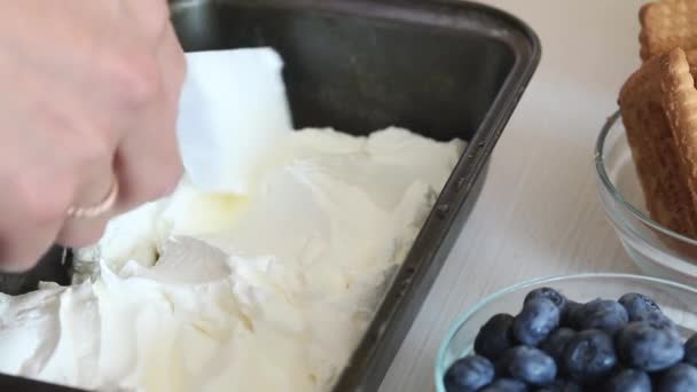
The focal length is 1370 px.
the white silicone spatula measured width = 0.051 metres
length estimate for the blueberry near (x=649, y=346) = 0.016 metres
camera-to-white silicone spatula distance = 0.474 metres
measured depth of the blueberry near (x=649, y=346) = 0.329 metres
